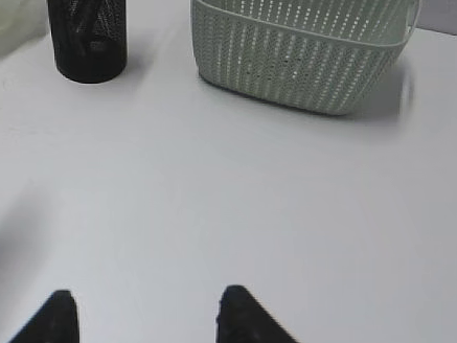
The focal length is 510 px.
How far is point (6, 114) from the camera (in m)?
0.490
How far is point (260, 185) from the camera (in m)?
0.448
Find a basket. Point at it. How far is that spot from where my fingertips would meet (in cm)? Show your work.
Where the fingertips would meet: pixel (150, 330), depth ≈ 12.1 cm
Basket: pixel (313, 50), depth ≈ 45.0 cm
Forward = object depth − fingertip depth = 45.0 − 12.1 = 32.9 cm
Right of the fingertips ≈ 13.8 cm
Down from the fingertips ≈ -17.5 cm
Straight-line distance = √(forward² + right² + down²) = √(32.9² + 13.8² + (-17.5)²) = 39.7 cm
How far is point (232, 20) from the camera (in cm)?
45.1
